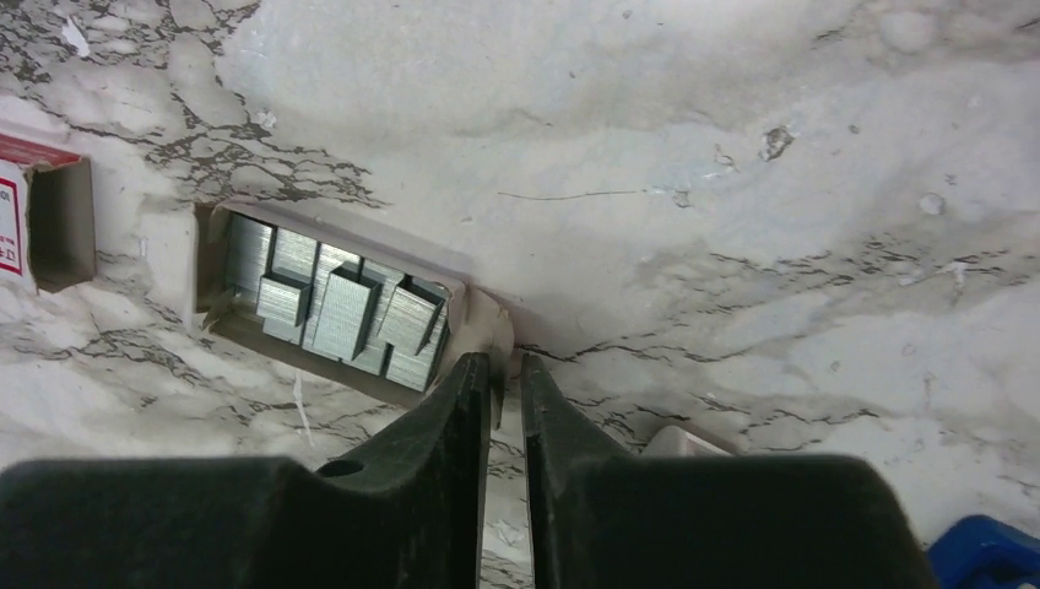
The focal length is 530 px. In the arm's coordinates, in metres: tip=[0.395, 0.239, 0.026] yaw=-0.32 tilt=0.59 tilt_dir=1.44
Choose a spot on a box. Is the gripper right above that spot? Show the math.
Box: at (48, 263)
Going straight down, the gripper lands at: (508, 356)
Gap right in the image ≈ -0.133 m
Gap up in the image ≈ 0.029 m
Image right, in the arm's axes = (cos(yaw), sin(yaw)) = (cos(-0.32), sin(-0.32)) = (0.949, -0.315)
Image up, in the arm's axes = (-sin(yaw), cos(yaw)) = (0.315, 0.949)
Move = gap right × image right + gap up × image up = -0.133 × (0.949, -0.315) + 0.029 × (0.315, 0.949) = (-0.117, 0.069) m
Goal = tip + move = (0.395, 0.239) + (-0.117, 0.069) = (0.278, 0.308) m
Length of the move = √((-0.117)² + 0.069²) = 0.136 m
Lined up (within 0.02 m)? 0.136 ≥ 0.02, so no
